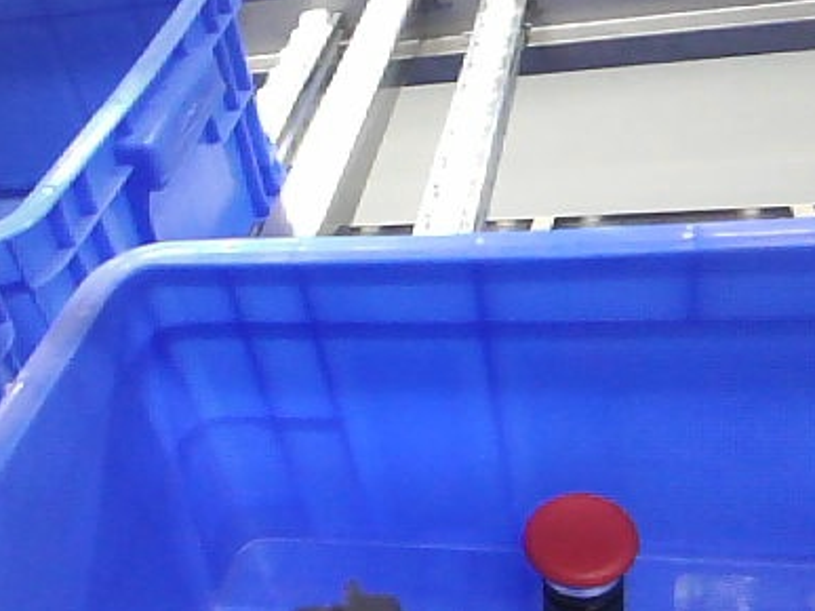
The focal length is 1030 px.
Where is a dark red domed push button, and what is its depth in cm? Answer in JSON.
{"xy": [582, 542], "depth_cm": 35.7}
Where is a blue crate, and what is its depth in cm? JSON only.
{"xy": [53, 121], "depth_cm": 74.8}
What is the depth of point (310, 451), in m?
0.437
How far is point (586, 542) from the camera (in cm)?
35.7
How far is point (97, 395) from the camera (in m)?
0.372
